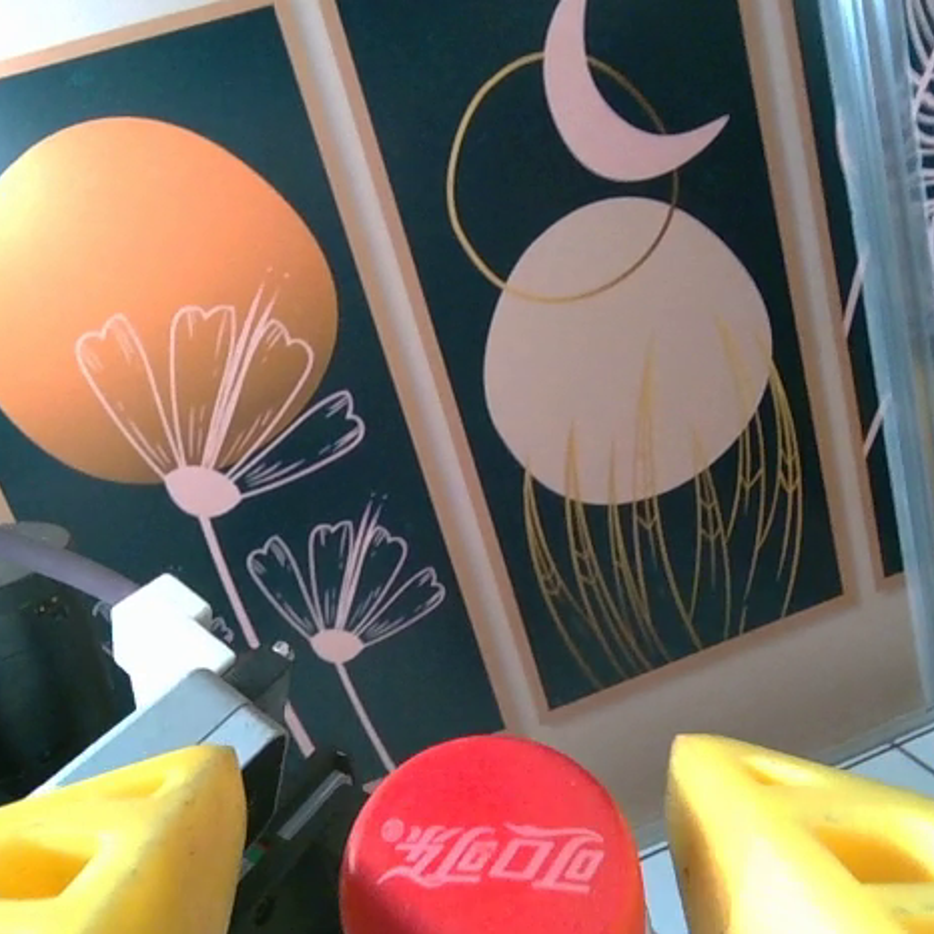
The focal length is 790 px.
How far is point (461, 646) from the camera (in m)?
0.690
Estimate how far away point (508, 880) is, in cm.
7.2
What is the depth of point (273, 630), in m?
0.653
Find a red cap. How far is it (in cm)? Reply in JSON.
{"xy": [490, 852], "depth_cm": 7.5}
